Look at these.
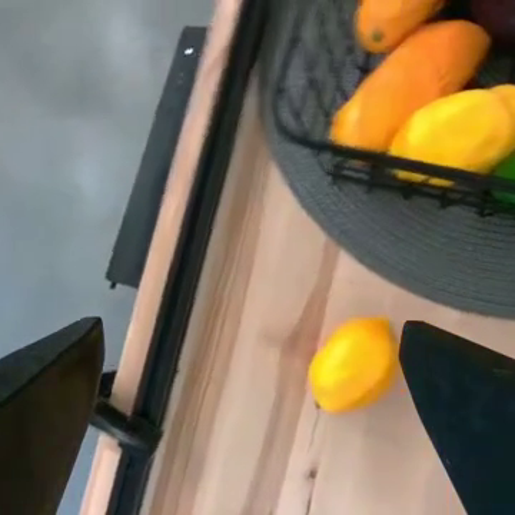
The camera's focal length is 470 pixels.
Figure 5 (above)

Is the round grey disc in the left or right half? right
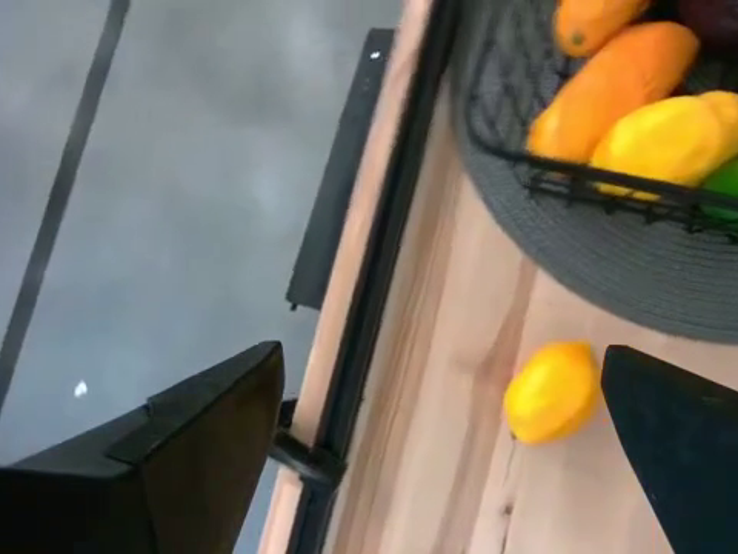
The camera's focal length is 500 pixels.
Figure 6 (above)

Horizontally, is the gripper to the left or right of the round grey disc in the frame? left
